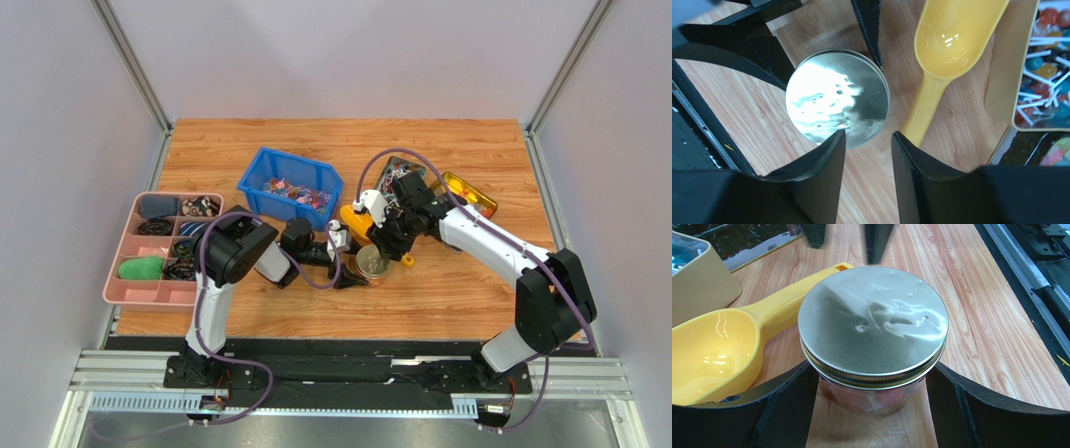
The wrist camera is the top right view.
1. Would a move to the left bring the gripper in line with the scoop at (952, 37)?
Nope.
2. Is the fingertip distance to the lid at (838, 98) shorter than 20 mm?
Nope.
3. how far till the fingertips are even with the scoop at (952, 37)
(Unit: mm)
89 mm.
